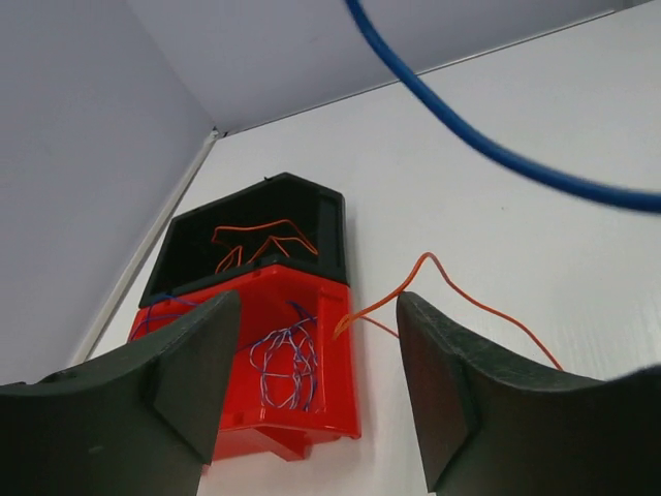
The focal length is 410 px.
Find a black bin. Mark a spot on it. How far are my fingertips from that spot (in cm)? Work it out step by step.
Where the fingertips would meet: pixel (317, 298), depth ~ 14.9 cm
Black bin: pixel (189, 257), depth ~ 41.7 cm
Ahead = object depth - fingertip depth = 41.7 - 14.9 = 26.8 cm
Right of the fingertips ~ -14.3 cm
Down from the fingertips ~ -1.2 cm
Distance = sqrt(ahead**2 + right**2 + down**2) = sqrt(26.8**2 + (-14.3)**2 + (-1.2)**2) = 30.4 cm
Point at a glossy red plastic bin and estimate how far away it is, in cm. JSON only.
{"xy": [253, 428], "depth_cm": 23.5}
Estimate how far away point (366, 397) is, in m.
0.296
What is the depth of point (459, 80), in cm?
51.7
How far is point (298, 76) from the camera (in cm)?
66.6
